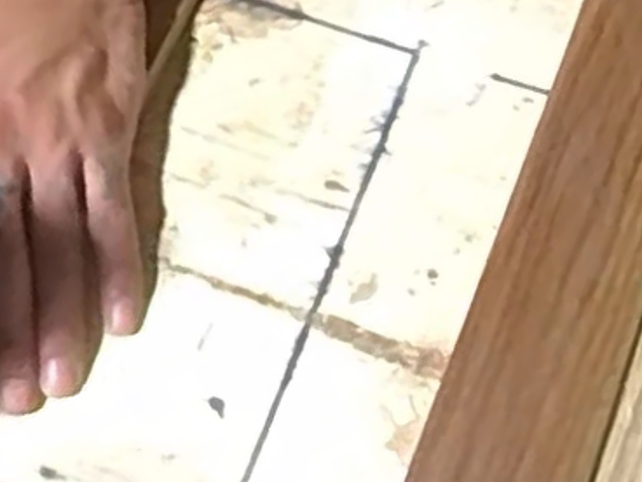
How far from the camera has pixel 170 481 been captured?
0.384 metres

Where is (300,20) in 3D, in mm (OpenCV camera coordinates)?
(-8, -92, 442)

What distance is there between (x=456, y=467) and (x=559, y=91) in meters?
0.152

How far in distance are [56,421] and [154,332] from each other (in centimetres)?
4.7

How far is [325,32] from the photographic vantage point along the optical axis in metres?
0.439

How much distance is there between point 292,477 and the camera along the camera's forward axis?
0.379 meters

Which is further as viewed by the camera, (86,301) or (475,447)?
(86,301)

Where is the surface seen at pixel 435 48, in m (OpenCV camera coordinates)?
(0.047, -0.079, 0.427)

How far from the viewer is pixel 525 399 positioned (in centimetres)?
36.0

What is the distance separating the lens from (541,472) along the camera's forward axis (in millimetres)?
353

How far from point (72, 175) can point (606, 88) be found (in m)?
0.204

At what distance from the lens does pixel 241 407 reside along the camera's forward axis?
0.390 meters

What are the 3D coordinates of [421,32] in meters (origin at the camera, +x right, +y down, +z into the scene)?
(0.042, -0.086, 0.432)

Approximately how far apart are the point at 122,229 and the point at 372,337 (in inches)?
3.99

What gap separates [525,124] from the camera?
414mm

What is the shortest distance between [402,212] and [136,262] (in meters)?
0.102

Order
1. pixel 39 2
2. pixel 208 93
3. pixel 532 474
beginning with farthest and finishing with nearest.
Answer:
pixel 208 93
pixel 39 2
pixel 532 474

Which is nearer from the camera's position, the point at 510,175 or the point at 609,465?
the point at 609,465

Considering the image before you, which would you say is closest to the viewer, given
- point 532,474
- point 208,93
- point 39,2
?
point 532,474

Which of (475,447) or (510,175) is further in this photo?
(510,175)

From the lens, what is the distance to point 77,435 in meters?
0.394

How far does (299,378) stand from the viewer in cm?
39.1
